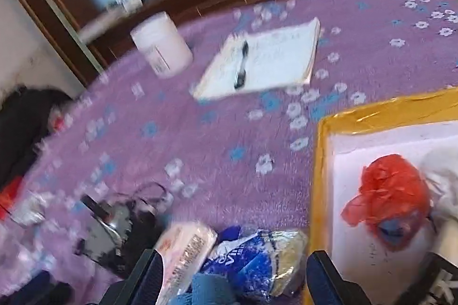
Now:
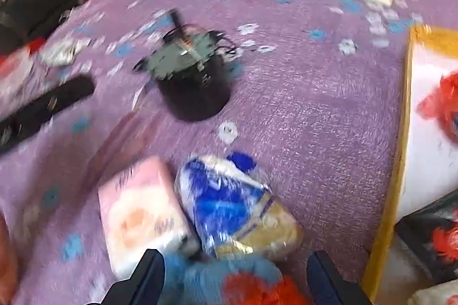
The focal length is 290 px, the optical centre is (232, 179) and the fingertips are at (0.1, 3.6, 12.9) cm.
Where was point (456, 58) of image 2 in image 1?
[378, 130]
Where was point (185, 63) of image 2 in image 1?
[109, 244]
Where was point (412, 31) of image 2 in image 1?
[321, 123]
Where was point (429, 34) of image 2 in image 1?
[341, 118]
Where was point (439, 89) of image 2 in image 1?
[361, 187]
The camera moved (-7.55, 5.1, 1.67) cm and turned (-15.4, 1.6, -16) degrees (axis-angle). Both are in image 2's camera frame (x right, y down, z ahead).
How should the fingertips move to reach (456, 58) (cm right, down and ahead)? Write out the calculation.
Match in image 1: (378, 130)
Lens distortion: too large to triangulate
Depth by eye ≈ 19.0 cm
Right of the camera ≈ 20.6 cm
Down from the camera ≈ -11.1 cm
From the fingertips = (right, down, depth) - fingertips = (20.6, -11.1, 19.0) - (0.1, 3.6, 12.9) = (20.5, -14.7, 6.1) cm
Between the fingers? no
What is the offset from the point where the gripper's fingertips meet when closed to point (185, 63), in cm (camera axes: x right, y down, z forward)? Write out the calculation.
Match in image 1: (109, 244)
Lens distortion: too large to triangulate
Depth by eye ≈ 20.1 cm
Right of the camera ≈ -3.5 cm
Down from the camera ≈ -8.6 cm
From the fingertips = (right, down, depth) - fingertips = (-3.5, -8.6, 20.1) - (0.1, 3.6, 12.9) = (-3.6, -12.2, 7.2) cm
Between the fingers? no
